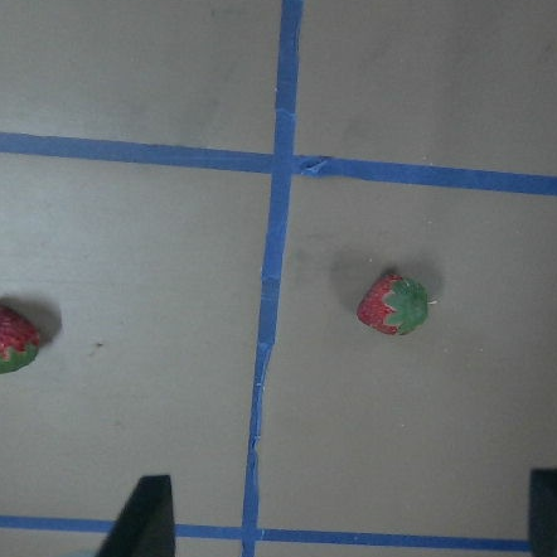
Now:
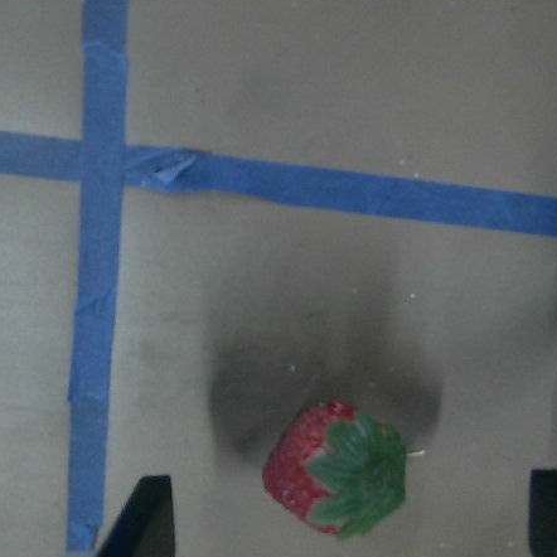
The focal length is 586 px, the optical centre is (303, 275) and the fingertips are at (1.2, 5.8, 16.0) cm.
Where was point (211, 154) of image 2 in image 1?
[333, 158]
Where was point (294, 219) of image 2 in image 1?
[373, 187]
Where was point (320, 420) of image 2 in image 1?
[387, 281]
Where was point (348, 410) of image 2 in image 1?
[400, 277]
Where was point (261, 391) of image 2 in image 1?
[355, 272]
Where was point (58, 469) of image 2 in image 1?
[254, 315]
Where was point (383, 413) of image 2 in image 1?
[416, 280]
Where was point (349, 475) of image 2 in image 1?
[402, 303]
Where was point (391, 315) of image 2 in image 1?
[419, 232]
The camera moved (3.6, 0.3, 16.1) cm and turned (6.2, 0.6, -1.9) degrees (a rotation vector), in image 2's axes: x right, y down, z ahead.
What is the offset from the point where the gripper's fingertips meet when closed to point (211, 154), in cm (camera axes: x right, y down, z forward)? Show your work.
In image 1: (333, 158)
Lens distortion: small
With the camera's turn undone = (333, 158) rotated by (-6.2, -0.6, 1.9) degrees = (329, 224)
Parallax in x = 329 - 211 = 118 px
Pixels from centre = 329 - 303 = 26 px
Depth = (focal length · move right - pixels from centre · move ahead) / parallax = (586 · 3.6 - 26 · 16.1) / 118 = (2109.6 - 418.6) / 118 = 1691 / 118 = 14.3 cm
Right of the camera = (x - centre x) · depth / focal length = (211 - 303) · 14.3 / 586 = -2.2 cm
Down from the camera = (y - centre y) · depth / focal length = (154 - 275) · 14.3 / 586 = -3.0 cm
Offset = (right, down, depth) - fingertips = (-2.2, -3.0, 14.3) - (1.2, 5.8, 16.0) = (-3.4, -8.8, -1.7) cm
If I closed now, would that point be between the fingertips? no
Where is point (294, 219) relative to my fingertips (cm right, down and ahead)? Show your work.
In image 1: (373, 187)
Lens distortion: small
With the camera's turn undone = (373, 187) rotated by (-6.2, -0.6, 1.9) degrees = (368, 253)
Parallax in x = 368 - 294 = 74 px
Pixels from centre = 368 - 303 = 65 px
Depth = (focal length · move right - pixels from centre · move ahead) / parallax = (586 · 3.6 - 65 · 16.1) / 74 = (2109.6 - 1046.5) / 74 = 1063.1 / 74 = 14.4 cm
Right of the camera = (x - centre x) · depth / focal length = (294 - 303) · 14.4 / 586 = -0.2 cm
Down from the camera = (y - centre y) · depth / focal length = (219 - 275) · 14.4 / 586 = -1.4 cm
Offset = (right, down, depth) - fingertips = (-0.2, -1.4, 14.4) - (1.2, 5.8, 16.0) = (-1.4, -7.2, -1.6) cm
If I closed now, would that point be between the fingertips? no
